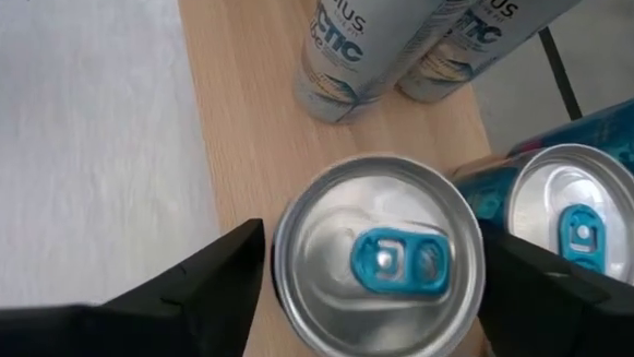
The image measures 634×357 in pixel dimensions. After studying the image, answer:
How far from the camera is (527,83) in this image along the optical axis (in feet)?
4.818

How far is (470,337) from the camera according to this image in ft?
0.738

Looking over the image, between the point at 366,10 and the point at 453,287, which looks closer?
the point at 453,287

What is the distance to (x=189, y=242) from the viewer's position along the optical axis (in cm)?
34.2

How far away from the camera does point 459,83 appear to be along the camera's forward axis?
0.715 feet

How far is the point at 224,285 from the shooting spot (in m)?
0.073

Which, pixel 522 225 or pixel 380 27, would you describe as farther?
pixel 380 27

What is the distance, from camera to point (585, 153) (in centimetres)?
10.8

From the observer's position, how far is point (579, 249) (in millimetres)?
100

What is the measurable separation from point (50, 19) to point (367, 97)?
0.358 metres

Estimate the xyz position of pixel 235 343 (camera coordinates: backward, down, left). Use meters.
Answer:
(-0.080, 0.038, 0.019)

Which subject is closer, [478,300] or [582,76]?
[478,300]

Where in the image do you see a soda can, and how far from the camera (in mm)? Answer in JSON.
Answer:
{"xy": [380, 261], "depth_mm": 84}

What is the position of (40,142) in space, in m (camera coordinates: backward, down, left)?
(-0.335, -0.034, 0.259)

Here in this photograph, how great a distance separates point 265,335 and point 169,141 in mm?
234

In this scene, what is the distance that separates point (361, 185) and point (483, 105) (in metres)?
1.495

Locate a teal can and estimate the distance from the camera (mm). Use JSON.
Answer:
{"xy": [573, 219], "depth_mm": 101}

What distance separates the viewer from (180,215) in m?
0.345

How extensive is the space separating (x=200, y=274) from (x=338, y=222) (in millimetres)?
35
